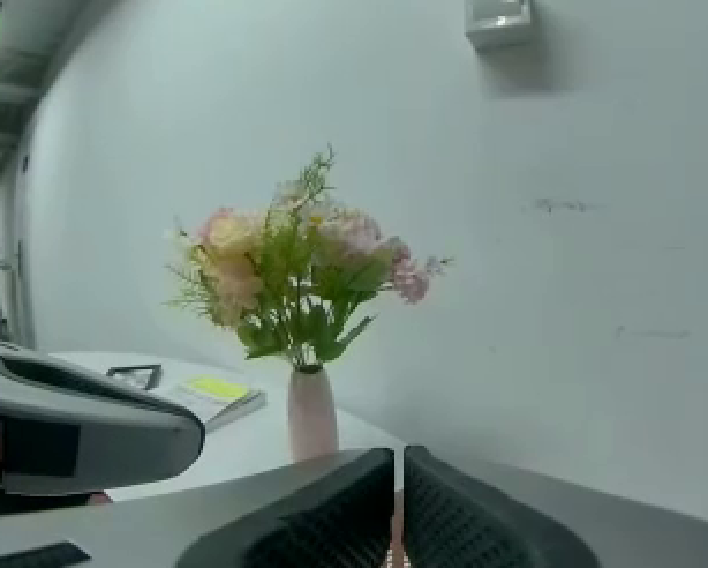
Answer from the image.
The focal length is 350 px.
real distance the surface at (197, 54) to the surface at (330, 435): 38.0 in
the surface at (584, 285)-to-surface at (134, 105) depth gap: 25.4 in
farther from viewpoint the surface at (254, 61) vs the surface at (407, 416): the surface at (254, 61)
the surface at (254, 292) camera distance: 11.9 in
camera range to the surface at (197, 54): 31.4 in
the surface at (330, 435) camera distance: 15.2 in
straight-line distance the surface at (407, 416) to the surface at (134, 105): 49.3 in
